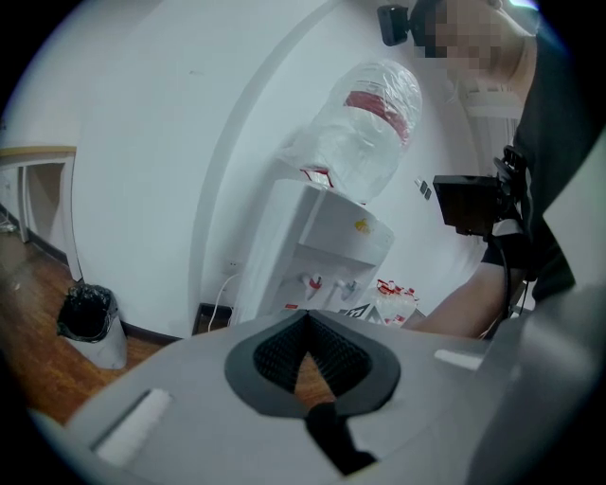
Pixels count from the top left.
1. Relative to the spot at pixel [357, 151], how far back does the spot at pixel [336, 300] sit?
4.3 in.
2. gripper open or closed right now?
Can't tell, jaws aren't clearly visible
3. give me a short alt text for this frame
Water cooler beside a white wall
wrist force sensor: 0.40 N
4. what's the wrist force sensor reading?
0.40 N
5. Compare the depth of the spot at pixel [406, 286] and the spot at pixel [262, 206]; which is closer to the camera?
The spot at pixel [262, 206].
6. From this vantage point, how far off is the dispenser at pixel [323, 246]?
11.0 in.
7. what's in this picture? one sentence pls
A fisheye view of a white water dispenser with a large clear bottle on top, a lined trash bin on a wood-look floor to the left, and a person in dark clothes with a blurred face on the right.
